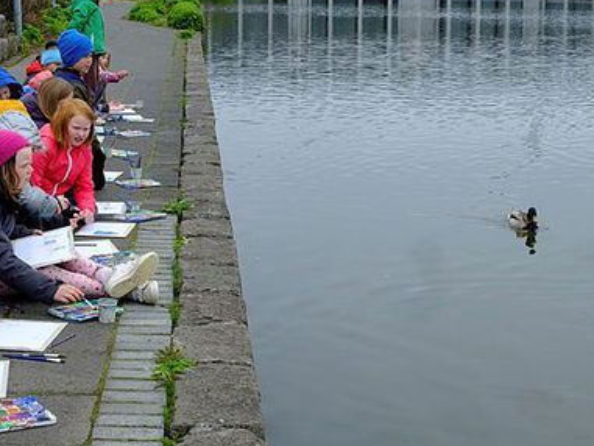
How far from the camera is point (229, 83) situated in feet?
69.2

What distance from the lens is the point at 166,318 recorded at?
5.89 metres

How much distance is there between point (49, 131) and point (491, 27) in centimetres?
3487

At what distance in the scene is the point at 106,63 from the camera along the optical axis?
1271cm

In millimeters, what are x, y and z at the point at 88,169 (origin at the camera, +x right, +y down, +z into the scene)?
(-1251, -322, 7667)

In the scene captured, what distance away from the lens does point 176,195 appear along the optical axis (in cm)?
893

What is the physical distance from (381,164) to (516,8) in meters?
49.9

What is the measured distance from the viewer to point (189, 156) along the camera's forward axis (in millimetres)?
10305

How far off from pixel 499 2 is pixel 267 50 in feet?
149

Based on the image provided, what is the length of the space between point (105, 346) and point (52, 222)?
5.89 feet

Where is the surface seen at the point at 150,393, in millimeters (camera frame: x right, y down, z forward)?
(-549, 639, 4826)

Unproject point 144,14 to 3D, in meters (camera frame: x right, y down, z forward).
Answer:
(-3.91, -5.33, 32.70)

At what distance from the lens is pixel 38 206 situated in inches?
270

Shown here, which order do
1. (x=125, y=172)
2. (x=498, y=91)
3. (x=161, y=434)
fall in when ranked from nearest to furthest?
(x=161, y=434) → (x=125, y=172) → (x=498, y=91)

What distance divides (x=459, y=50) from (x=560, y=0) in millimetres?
52555

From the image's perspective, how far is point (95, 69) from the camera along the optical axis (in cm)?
1188

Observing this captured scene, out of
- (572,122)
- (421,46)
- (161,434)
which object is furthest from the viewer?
(421,46)

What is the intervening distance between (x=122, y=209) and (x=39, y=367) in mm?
3127

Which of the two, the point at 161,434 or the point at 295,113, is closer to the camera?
the point at 161,434

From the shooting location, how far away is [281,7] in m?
59.2

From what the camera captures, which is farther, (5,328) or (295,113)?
(295,113)

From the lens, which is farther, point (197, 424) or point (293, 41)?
point (293, 41)

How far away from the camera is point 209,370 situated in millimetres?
5063
